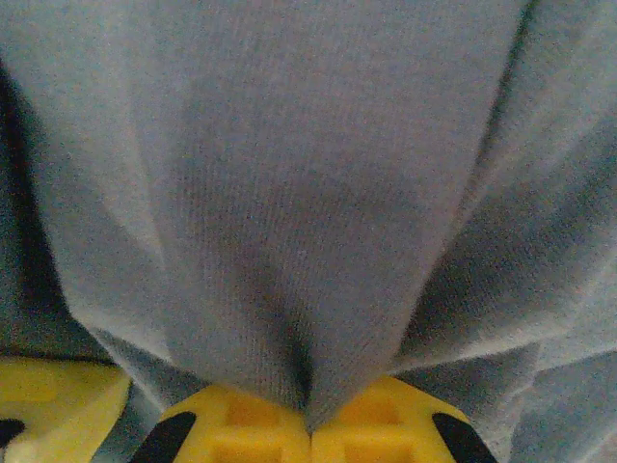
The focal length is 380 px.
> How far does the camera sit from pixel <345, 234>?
6.9 cm.
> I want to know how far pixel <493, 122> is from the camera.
6.8 cm.
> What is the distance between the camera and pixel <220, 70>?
6.1 cm.
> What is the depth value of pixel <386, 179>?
6.6 cm.
